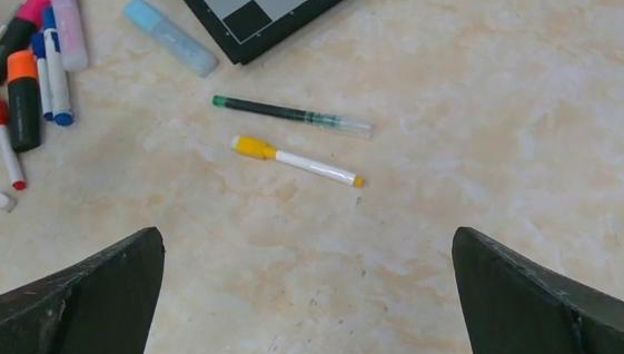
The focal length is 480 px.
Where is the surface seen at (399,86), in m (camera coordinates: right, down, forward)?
(0.074, -0.076, 0.403)

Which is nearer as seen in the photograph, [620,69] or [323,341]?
[323,341]

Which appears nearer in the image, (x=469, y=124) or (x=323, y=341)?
(x=323, y=341)

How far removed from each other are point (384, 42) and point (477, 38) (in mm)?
79

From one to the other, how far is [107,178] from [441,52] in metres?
0.307

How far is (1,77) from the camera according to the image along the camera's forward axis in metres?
0.479

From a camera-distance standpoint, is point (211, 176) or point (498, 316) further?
point (211, 176)

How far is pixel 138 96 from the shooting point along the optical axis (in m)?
0.447

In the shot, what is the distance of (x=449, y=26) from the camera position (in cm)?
41.7

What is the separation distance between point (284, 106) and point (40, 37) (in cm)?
26.9

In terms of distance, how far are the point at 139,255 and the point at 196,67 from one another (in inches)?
13.39

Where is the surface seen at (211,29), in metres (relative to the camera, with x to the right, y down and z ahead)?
(-0.091, -0.133, 0.436)

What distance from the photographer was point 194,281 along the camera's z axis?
0.369m

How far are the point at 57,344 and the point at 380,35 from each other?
1.272ft

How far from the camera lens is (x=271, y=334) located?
1.124 feet

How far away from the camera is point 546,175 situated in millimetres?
352

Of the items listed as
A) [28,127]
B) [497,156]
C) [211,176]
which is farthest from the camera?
[28,127]

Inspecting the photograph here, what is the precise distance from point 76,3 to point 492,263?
1.701 ft

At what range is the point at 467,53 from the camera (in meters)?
0.403

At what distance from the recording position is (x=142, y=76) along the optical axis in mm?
456

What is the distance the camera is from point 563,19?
400 mm

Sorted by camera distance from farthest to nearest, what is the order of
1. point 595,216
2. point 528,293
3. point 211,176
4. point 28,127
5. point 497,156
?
point 28,127 → point 211,176 → point 497,156 → point 595,216 → point 528,293

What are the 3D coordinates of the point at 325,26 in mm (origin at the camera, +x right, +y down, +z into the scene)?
(12, -138, 441)
